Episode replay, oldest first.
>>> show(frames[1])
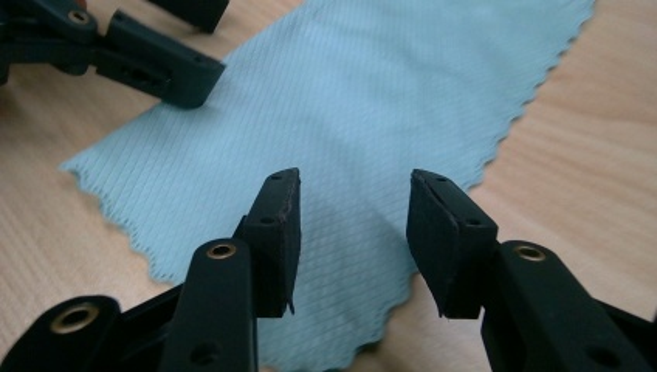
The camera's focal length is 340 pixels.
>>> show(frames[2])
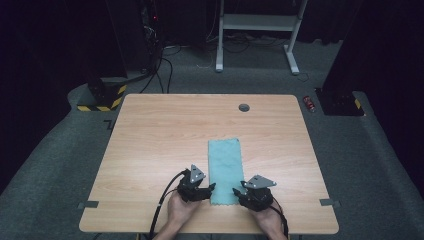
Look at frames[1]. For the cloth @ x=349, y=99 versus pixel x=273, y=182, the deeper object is the cloth @ x=349, y=99.
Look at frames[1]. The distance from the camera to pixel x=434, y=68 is 0.16 metres.
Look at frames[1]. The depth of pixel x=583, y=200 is 0.12 metres.
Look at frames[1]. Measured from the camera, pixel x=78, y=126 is 0.14 metres away.
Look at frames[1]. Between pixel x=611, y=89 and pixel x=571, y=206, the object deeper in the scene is pixel x=611, y=89.
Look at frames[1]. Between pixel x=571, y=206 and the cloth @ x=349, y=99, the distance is 0.09 metres.
